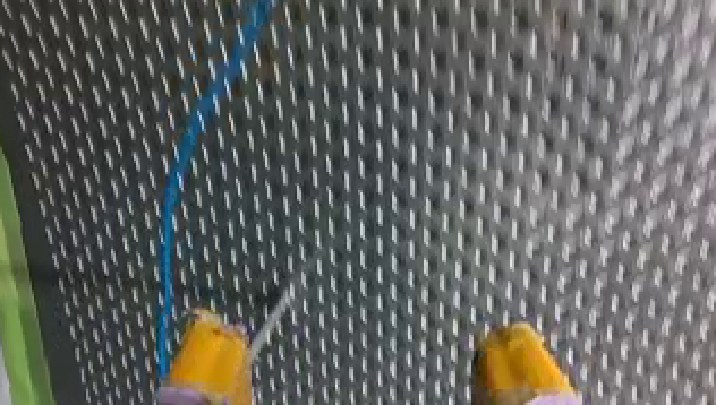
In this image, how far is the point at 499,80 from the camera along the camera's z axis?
1.200ft

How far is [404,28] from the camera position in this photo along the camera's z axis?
367 mm

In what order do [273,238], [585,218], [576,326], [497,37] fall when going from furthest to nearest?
[273,238], [576,326], [585,218], [497,37]

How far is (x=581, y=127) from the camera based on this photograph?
0.363 metres

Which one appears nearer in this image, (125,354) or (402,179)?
(402,179)

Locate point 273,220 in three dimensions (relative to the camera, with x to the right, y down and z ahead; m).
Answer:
(-0.054, 0.012, 0.434)

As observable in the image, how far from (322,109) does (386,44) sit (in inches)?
2.08

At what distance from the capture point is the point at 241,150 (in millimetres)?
419

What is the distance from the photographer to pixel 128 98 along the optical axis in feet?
1.393

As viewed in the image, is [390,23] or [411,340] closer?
[390,23]

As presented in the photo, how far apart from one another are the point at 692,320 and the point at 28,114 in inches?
16.86

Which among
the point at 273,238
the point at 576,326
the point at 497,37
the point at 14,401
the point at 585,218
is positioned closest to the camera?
the point at 497,37

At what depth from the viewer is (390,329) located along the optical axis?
445 mm

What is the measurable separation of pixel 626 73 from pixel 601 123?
0.027 metres

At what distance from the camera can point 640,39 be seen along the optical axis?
1.115 feet

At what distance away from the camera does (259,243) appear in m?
0.444

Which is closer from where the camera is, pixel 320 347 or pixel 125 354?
pixel 320 347

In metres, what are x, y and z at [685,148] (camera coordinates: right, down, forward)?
(0.168, -0.028, 0.354)

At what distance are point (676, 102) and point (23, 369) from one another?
511 millimetres

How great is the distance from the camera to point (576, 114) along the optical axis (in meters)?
0.361

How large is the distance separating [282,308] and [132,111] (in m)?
0.156

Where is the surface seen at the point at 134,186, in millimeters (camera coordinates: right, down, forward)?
(-147, -10, 450)

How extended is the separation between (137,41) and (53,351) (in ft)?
0.884
